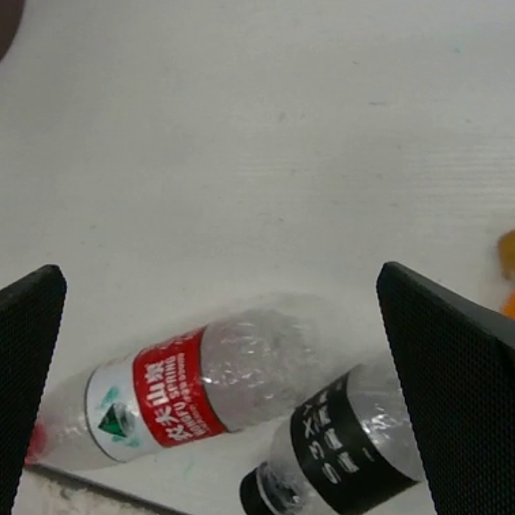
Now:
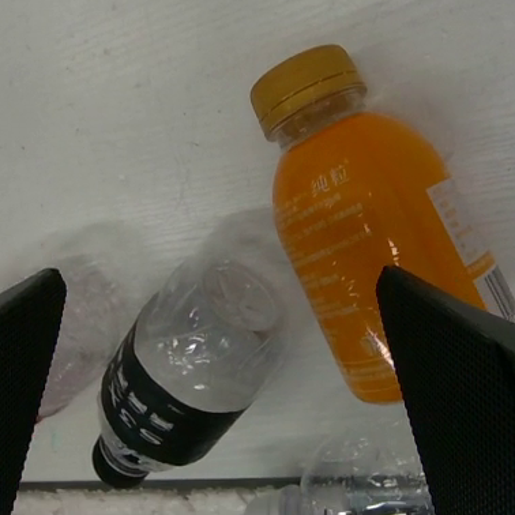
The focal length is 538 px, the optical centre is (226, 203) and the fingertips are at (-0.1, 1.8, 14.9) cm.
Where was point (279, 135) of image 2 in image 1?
out of view
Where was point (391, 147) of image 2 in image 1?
out of view
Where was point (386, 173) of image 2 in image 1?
out of view
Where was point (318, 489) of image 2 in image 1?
out of view
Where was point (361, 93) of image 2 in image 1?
out of view
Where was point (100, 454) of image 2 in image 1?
[253, 484]
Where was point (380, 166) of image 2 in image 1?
out of view
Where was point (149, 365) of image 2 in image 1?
[358, 411]
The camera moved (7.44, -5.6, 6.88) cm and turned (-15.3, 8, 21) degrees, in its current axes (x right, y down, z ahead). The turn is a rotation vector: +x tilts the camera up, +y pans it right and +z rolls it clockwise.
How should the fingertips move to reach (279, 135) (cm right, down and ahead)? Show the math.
Match in image 1: out of view, so can't triangulate
Estimated depth ≈ 18.7 cm
Right of the camera = (x - centre x) · depth / focal length = (279 - 226) · 18.7 / 538 = 1.8 cm
Down from the camera = (y - centre y) · depth / focal length = (135 - 203) · 18.7 / 538 = -2.4 cm
Offset = (right, down, depth) - fingertips = (1.8, -2.4, 18.7) - (-0.1, 1.8, 14.9) = (1.9, -4.2, 3.8) cm
If I closed now, would that point be between the fingertips? no
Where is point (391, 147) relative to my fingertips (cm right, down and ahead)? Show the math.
Match in image 1: out of view, so can't triangulate
Estimated depth ≈ 17.3 cm
Right of the camera = (x - centre x) · depth / focal length = (391 - 226) · 17.3 / 538 = 5.3 cm
Down from the camera = (y - centre y) · depth / focal length = (147 - 203) · 17.3 / 538 = -1.8 cm
Offset = (right, down, depth) - fingertips = (5.3, -1.8, 17.3) - (-0.1, 1.8, 14.9) = (5.4, -3.6, 2.4) cm
If I closed now, would that point be between the fingertips? no
